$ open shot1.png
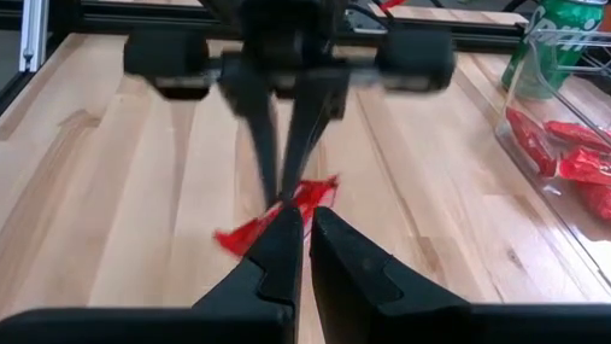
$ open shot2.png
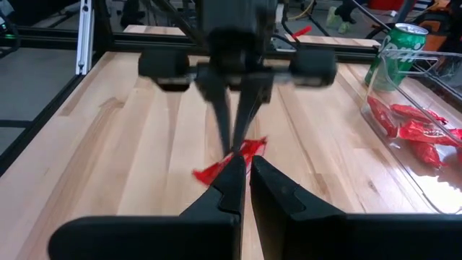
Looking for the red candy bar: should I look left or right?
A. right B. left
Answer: A. right
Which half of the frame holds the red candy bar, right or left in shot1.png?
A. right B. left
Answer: A. right
